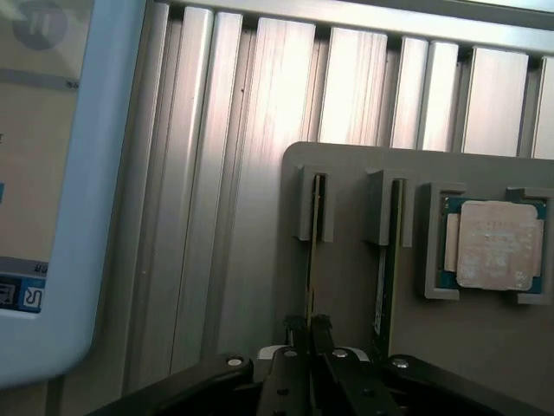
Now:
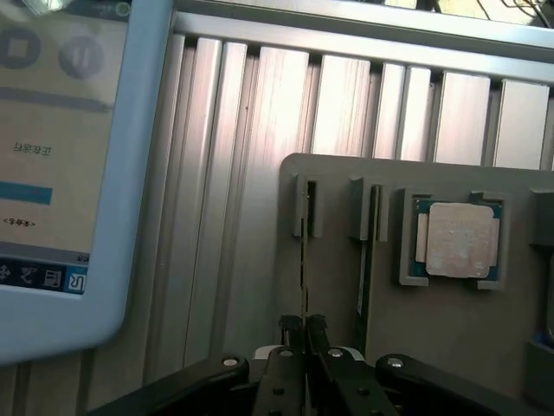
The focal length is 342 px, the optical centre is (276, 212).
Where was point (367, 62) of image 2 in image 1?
[383, 36]
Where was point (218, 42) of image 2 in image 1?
[209, 11]
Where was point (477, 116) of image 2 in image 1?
[513, 99]
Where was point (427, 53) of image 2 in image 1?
[453, 25]
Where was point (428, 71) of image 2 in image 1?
[455, 47]
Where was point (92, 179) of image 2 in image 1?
[53, 172]
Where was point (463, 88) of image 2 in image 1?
[496, 67]
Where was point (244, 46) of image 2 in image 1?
[239, 16]
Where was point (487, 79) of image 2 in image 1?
[525, 56]
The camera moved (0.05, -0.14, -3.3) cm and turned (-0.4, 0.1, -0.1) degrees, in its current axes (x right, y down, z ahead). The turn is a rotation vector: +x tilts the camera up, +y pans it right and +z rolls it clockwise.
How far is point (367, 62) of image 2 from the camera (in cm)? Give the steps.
In image 1: (383, 36)
Lens distortion: small
Without the rotation = (383, 36) rotated by (0.4, -0.1, 0.1) degrees = (383, 33)
Shift in y = 33 - 62 = -29 px
Pixels from centre = 33 - 212 = -179 px
Depth = (focal length × move down - pixels from centre × move ahead) / shift = (342 × (-0.14) - (-179) × (-3.3)) / (-29) = (-47.88 - 590.7) / (-29) = -638.58 / (-29) = 22.0 cm
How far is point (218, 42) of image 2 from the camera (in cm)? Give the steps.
In image 1: (209, 11)
Lens distortion: small
Without the rotation = (209, 11) rotated by (0.4, -0.1, 0.1) degrees = (208, 8)
Shift in y = 8 - 42 = -34 px
Pixels from centre = 8 - 212 = -204 px
Depth = (focal length × move down - pixels from centre × move ahead) / shift = (342 × (-0.14) - (-204) × (-3.3)) / (-34) = (-47.88 - 673.2) / (-34) = -721.08 / (-34) = 21.2 cm
